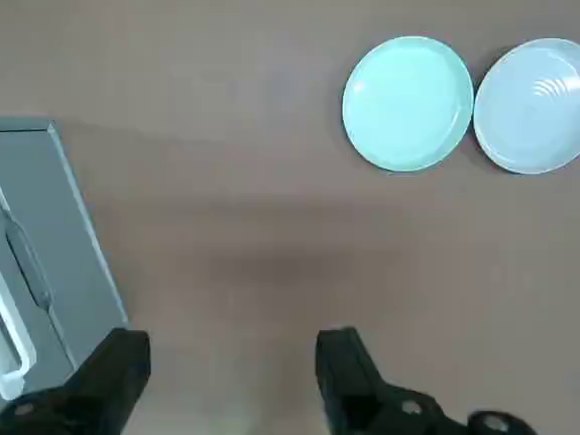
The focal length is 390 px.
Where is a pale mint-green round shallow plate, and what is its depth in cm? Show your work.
Position in the image: (409, 98)
Opposite edges: (408, 36), (408, 171)
Size in pixels = 171 - 36 = 135 px
Physical size ~ 18.7 cm
Depth = focal length * physical size / size in pixels = 390 * 18.7 / 135 = 54.0 cm
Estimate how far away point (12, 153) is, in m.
0.47
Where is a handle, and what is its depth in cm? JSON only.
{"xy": [9, 381], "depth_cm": 36.8}
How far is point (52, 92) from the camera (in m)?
0.56
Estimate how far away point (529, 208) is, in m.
0.59
